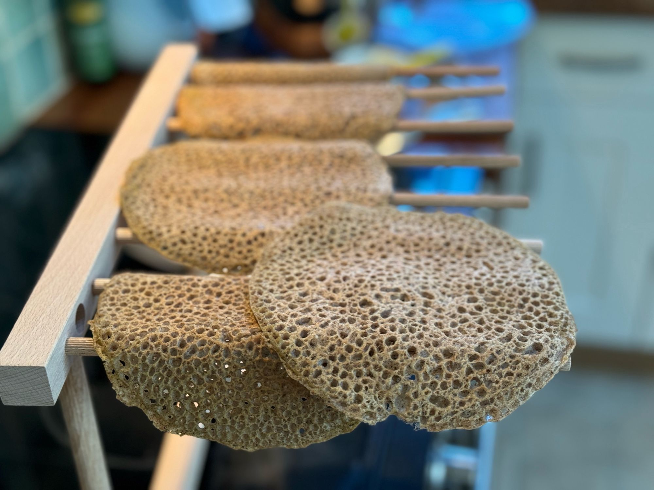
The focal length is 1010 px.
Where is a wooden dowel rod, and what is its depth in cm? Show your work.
Position in the image: (89, 350)
Edges: (65, 346), (571, 362)
Span in the image = √((571 − 65)² + (362 − 346)²) = 506 px
True span ≈ 30.8 cm
Depth = focal length × true span ÷ span in the image = 1010 × 30.8 ÷ 506 = 61.5 cm
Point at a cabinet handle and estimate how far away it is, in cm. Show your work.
Position in the image: (601, 62)
Edges: (558, 60), (643, 64)
Span in the image = √((643 − 558)² + (64 − 60)²) = 85 px
True span ≈ 13.8 cm
Depth = focal length × true span ÷ span in the image = 1010 × 13.8 ÷ 85 = 164.0 cm
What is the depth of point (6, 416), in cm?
89.2
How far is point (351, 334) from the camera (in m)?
0.601
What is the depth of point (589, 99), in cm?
167.1
